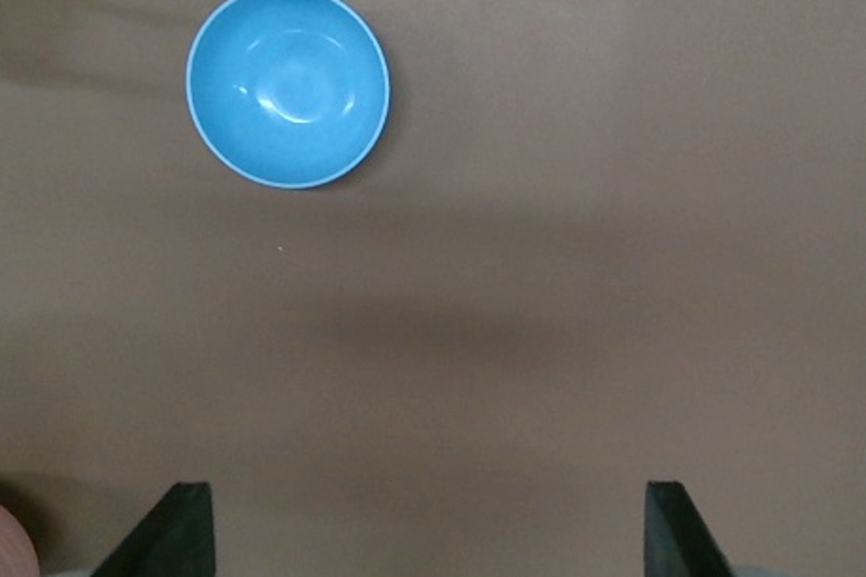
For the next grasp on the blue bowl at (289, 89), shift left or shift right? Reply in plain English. With respect to the fingers, the blue bowl at (289, 89) is located on the left.
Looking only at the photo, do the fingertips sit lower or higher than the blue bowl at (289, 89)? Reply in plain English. In the photo, the fingertips appear lower than the blue bowl at (289, 89).
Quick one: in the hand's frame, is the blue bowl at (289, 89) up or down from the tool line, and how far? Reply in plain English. The up/down offset of the blue bowl at (289, 89) from the tool axis, in the end effector's frame, is 12.5 cm up.
